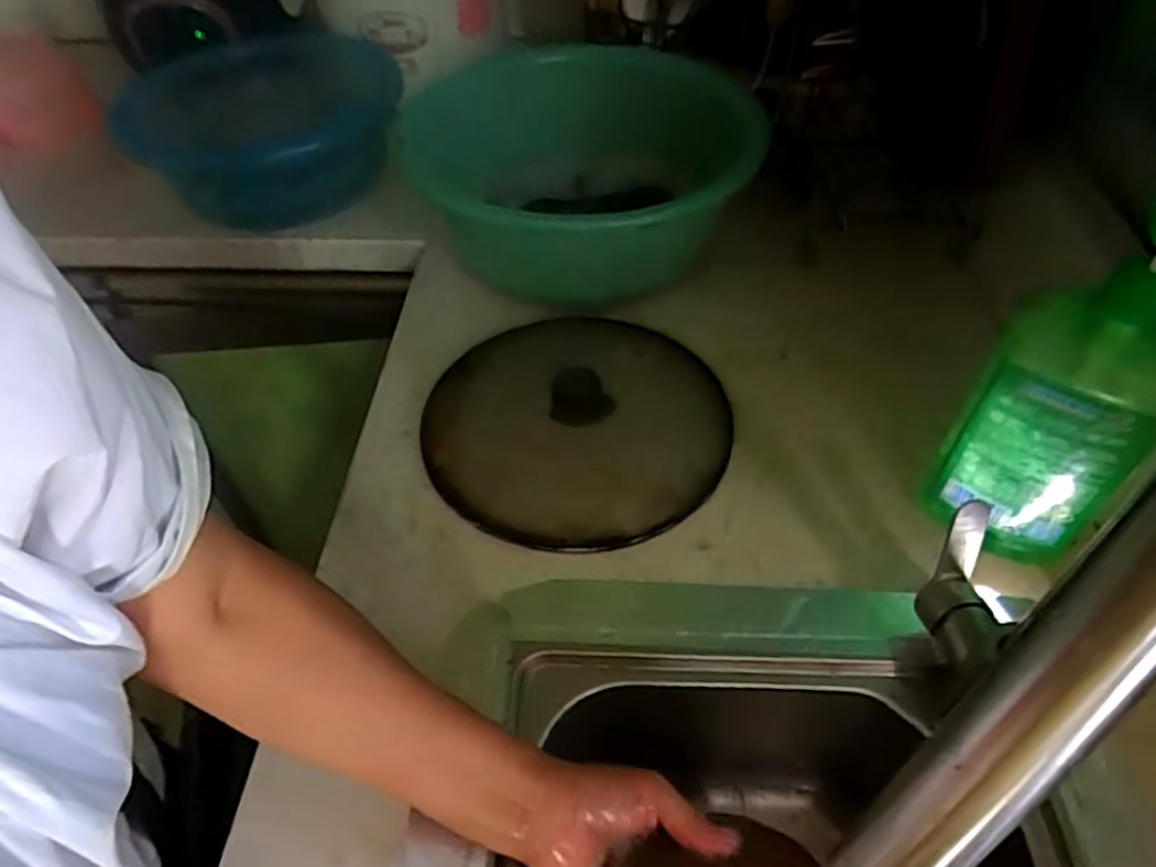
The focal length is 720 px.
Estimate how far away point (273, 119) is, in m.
0.812
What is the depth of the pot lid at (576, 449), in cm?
60.3
